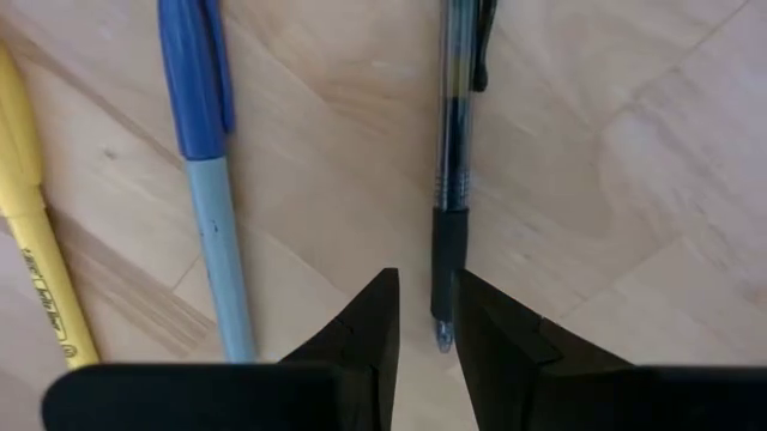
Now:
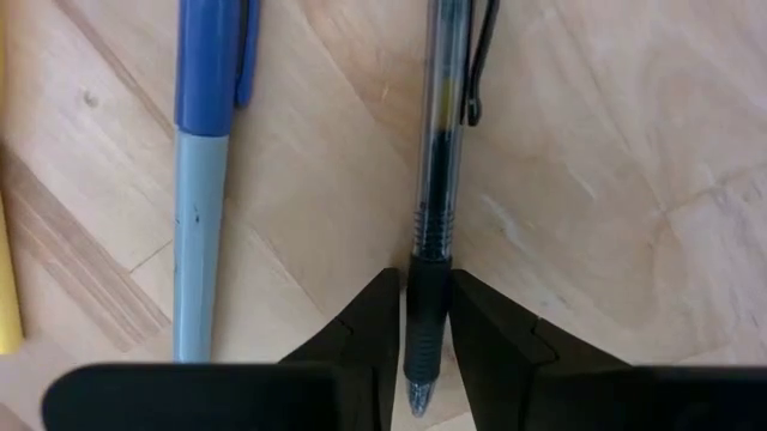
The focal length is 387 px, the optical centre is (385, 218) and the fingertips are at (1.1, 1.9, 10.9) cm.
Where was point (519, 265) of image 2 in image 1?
[489, 206]
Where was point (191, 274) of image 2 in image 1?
[221, 275]
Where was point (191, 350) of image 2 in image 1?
[237, 348]
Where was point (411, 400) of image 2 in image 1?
[438, 338]
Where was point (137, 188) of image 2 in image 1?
[164, 218]
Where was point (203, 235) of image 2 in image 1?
[223, 241]
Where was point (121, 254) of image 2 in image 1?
[162, 275]
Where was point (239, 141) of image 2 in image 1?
[235, 160]
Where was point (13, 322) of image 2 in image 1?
[89, 349]
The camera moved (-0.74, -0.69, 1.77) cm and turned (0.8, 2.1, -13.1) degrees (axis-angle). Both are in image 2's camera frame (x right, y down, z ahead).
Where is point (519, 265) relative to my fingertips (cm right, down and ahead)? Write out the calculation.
Match in image 1: (489, 206)
Lens distortion: small
With the camera's turn undone = (489, 206) rotated by (-0.8, -2.1, 13.1) degrees = (473, 234)
Shift in x = 473 - 519 = -46 px
Pixels from centre = 473 - 385 = 88 px
Depth = (focal length · move right - pixels from centre · move ahead) / shift = (387 · (-0.74) - 88 · 1.77) / (-46) = (-286.38 - 155.76) / (-46) = -442.14 / (-46) = 9.6 cm
Right of the camera = (x - centre x) · depth / focal length = (519 - 385) · 9.6 / 387 = 3.3 cm
Down from the camera = (y - centre y) · depth / focal length = (265 - 218) · 9.6 / 387 = 1.2 cm
From the fingertips = (right, down, depth) - fingertips = (3.3, 1.2, 9.6) - (1.1, 1.9, 10.9) = (2.2, -0.7, -1.3) cm
Is that point where the fingertips would close? maybe
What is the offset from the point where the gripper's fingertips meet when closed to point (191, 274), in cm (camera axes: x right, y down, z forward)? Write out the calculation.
Match in image 1: (221, 275)
Lens distortion: small
With the camera's turn undone = (221, 275) rotated by (-0.8, -2.1, 13.1) degrees = (194, 240)
Shift in y = 240 - 274 = -34 px
Pixels from centre = 240 - 218 = 22 px
Depth = (focal length · move down - pixels from centre · move ahead) / shift = (387 · (-0.69) - 22 · 1.77) / (-34) = (-267.03 - 38.94) / (-34) = -305.97 / (-34) = 9.0 cm
Right of the camera = (x - centre x) · depth / focal length = (191 - 385) · 9.0 / 387 = -4.5 cm
Down from the camera = (y - centre y) · depth / focal length = (274 - 218) · 9.0 / 387 = 1.3 cm
From the fingertips = (right, down, depth) - fingertips = (-4.5, 1.3, 9.0) - (1.1, 1.9, 10.9) = (-5.6, -0.6, -1.9) cm
Is that point where the fingertips would close? no
